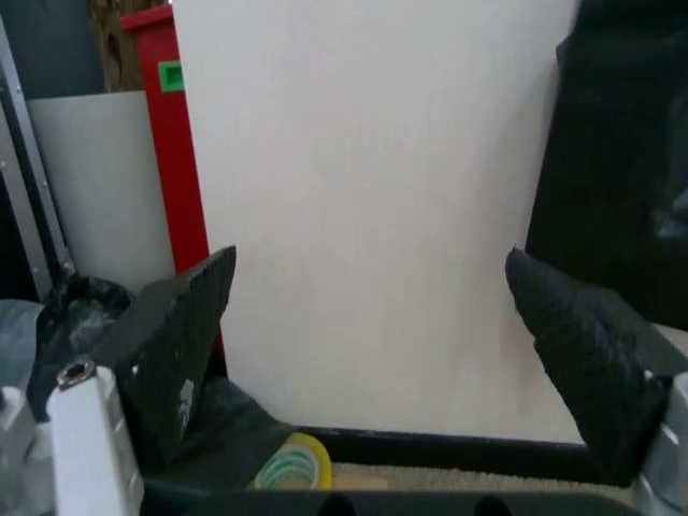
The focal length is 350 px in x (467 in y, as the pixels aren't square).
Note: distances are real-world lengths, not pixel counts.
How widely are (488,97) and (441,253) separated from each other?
0.16 metres

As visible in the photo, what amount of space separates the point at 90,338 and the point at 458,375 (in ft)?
1.92

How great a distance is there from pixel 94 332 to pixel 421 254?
52.7 centimetres

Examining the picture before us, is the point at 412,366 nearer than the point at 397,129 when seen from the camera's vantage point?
No

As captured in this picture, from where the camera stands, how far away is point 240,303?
22.43 inches

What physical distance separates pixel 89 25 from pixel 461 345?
3.228 feet

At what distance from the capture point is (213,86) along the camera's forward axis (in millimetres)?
486

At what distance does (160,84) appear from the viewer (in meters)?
0.64

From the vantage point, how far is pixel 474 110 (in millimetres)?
442

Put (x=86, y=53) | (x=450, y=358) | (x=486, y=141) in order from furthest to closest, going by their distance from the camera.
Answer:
1. (x=86, y=53)
2. (x=450, y=358)
3. (x=486, y=141)

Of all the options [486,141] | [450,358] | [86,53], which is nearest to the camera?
[486,141]

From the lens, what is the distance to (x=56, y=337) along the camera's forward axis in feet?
1.75

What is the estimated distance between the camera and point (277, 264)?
0.54 metres

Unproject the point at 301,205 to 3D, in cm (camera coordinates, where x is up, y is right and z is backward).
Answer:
(6.0, -6.4, -51.1)

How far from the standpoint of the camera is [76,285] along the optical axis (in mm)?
645

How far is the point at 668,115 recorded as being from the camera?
34.7 centimetres

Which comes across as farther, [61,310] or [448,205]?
[61,310]

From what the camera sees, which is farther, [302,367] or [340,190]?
[302,367]

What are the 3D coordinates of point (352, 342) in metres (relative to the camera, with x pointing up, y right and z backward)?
(-0.099, 0.011, -0.557)

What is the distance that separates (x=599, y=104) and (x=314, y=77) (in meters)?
0.33

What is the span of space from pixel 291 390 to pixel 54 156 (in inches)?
26.09

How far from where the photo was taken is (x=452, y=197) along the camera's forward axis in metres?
0.47

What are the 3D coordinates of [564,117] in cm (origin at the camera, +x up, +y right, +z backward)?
(11.1, 22.8, -36.0)
